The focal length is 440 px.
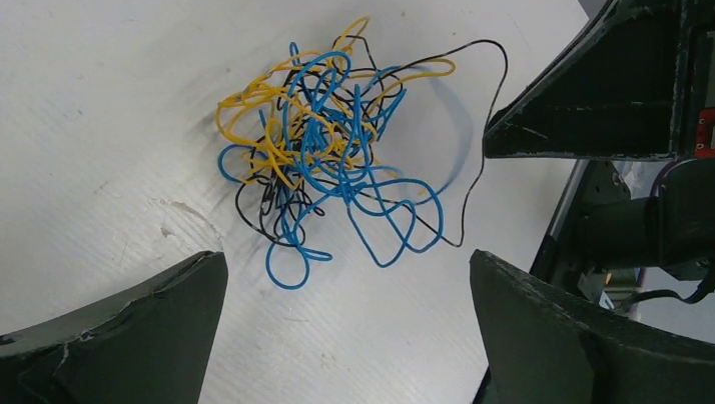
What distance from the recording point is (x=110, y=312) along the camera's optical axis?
88 millimetres

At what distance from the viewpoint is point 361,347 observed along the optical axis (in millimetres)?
264

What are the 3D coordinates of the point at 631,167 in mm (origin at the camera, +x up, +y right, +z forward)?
(39, 314, 500)

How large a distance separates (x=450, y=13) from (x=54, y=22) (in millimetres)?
289

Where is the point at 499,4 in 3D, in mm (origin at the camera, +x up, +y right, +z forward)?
(187, 134, 414)

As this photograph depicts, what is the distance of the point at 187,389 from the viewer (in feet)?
0.38

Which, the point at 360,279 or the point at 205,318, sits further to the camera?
the point at 360,279

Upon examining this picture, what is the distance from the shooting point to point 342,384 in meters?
0.25

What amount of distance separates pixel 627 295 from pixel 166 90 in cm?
42.0

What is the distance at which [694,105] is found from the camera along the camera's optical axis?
0.567 feet

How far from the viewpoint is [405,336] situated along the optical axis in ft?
0.93

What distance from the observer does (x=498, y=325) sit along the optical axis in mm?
121

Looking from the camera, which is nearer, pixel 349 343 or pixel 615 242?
pixel 349 343

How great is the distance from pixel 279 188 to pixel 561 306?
0.18 m

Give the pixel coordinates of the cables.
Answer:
[330, 154]

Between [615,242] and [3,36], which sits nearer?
[3,36]

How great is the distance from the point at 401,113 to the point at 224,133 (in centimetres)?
13.5

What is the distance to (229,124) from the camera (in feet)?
0.80
